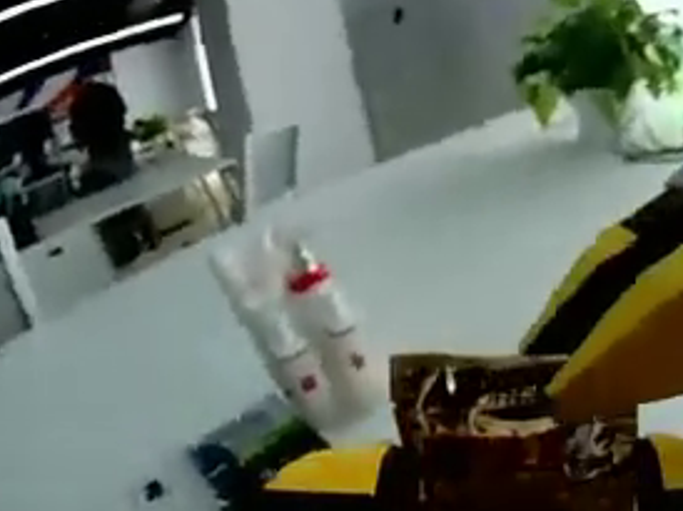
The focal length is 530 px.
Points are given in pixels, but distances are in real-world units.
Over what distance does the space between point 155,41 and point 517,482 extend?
6367 millimetres

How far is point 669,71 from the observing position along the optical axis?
86.5 centimetres

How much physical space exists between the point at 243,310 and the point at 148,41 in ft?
19.742

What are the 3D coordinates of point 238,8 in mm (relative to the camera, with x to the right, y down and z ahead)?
(-651, -1295, 2672)

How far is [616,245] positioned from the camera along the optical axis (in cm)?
12.9

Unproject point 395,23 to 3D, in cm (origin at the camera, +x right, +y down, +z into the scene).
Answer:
(30.1, -159.0, 342.5)

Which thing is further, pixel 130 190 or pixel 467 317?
pixel 130 190

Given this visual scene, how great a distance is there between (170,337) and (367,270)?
1.050 ft

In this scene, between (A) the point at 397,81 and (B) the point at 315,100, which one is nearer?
(B) the point at 315,100

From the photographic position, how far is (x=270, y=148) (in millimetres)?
1929

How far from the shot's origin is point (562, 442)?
0.108 m

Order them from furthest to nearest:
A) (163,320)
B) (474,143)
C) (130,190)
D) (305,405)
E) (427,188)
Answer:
(130,190) > (474,143) > (427,188) > (163,320) > (305,405)

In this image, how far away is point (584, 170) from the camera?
87.4 centimetres

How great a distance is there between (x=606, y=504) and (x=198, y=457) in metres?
0.453

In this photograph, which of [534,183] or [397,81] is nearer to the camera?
[534,183]

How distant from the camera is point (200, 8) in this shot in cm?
300.2

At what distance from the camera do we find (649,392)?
0.321 feet

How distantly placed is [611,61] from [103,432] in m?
1.068

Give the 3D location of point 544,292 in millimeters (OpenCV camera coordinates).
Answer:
(219, 43, 546)

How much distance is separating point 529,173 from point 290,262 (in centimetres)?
66.2

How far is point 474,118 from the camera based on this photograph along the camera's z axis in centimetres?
316.8

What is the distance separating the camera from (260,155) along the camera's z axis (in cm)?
187.2

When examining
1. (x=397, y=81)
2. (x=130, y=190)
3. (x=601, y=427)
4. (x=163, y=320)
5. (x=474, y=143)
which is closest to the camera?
(x=601, y=427)
